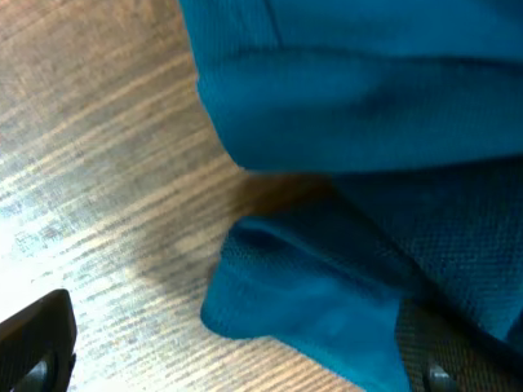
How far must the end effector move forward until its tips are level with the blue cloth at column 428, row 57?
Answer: 1.3in
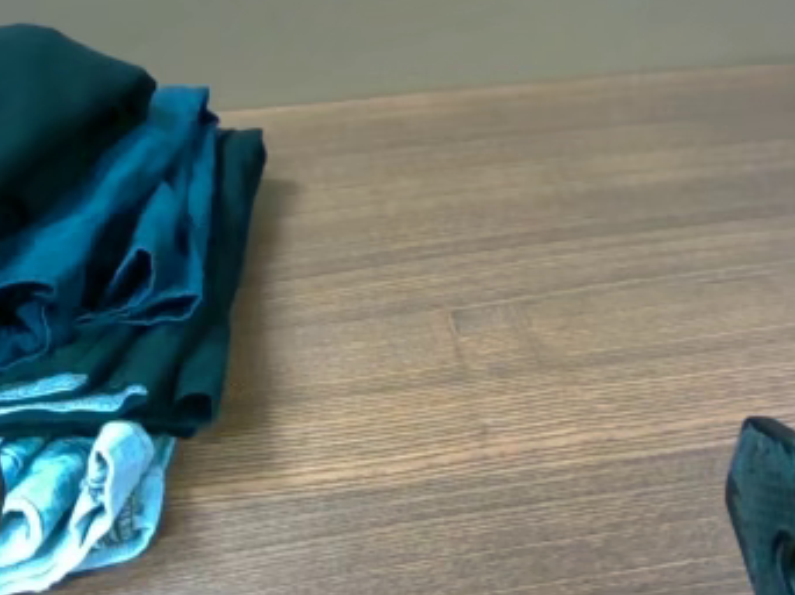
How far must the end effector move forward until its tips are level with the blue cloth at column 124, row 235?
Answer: 8.2in
